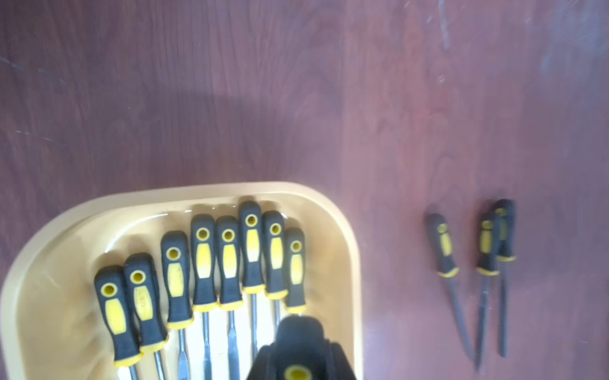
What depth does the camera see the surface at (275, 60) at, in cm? 19.8 cm.
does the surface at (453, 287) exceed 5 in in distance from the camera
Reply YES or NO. YES.
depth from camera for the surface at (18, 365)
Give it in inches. 4.2 in.
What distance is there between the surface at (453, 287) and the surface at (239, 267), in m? 0.222 m.
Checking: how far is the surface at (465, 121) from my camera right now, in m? 0.261 m.
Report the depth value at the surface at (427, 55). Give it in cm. 24.1 cm.
